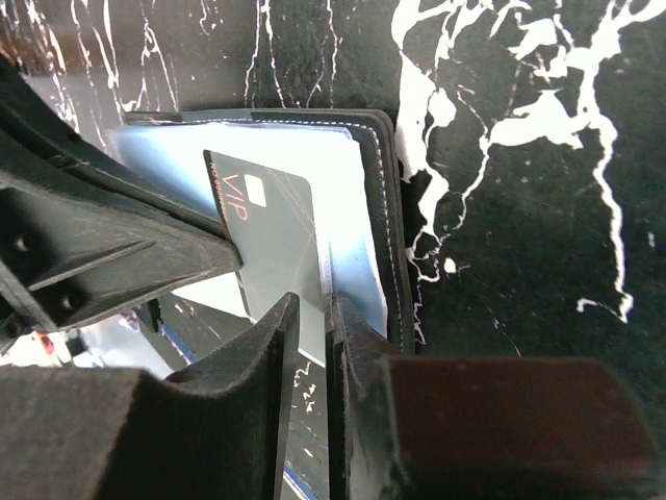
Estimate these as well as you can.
From where the picture was taken, point (319, 450) is about 0.233 m away.
The range from the camera to point (625, 248) is 0.085 m.
From the lens, point (162, 208) is about 0.168 m away.
